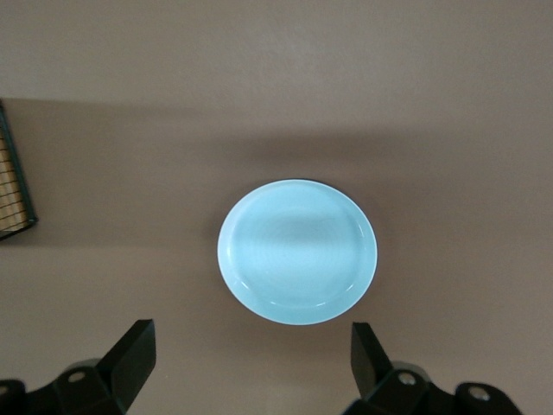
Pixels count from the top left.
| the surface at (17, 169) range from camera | 0.401 meters. |
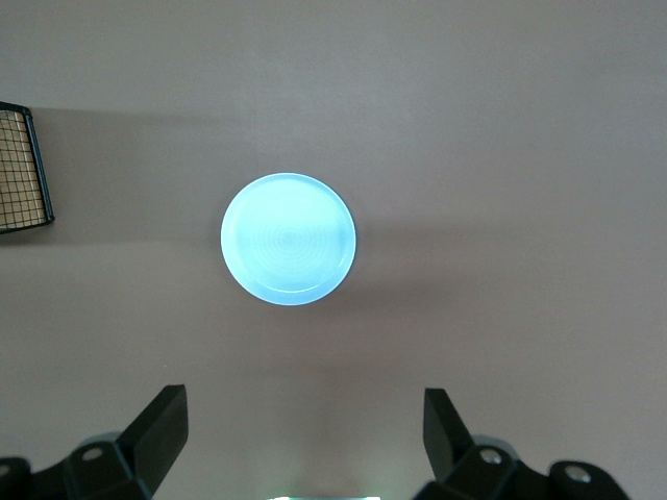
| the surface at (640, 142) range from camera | 0.529 meters. |
